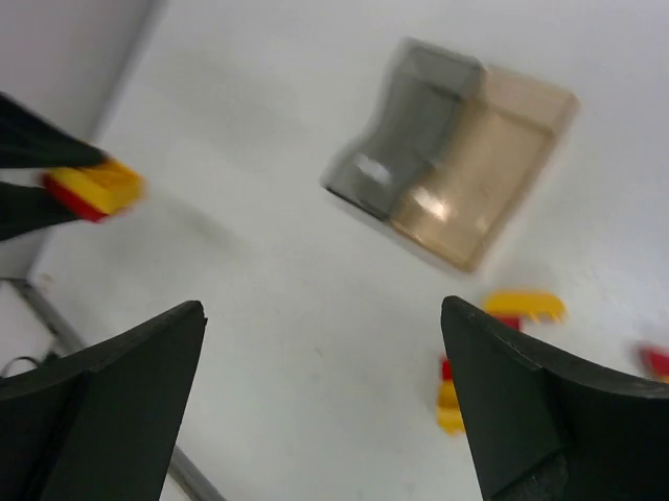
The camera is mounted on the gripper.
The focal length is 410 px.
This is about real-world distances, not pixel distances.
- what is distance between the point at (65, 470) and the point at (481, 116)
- 39.8cm
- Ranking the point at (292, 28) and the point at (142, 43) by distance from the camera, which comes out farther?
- the point at (142, 43)
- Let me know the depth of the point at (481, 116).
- 38.4cm
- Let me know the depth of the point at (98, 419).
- 8.4cm
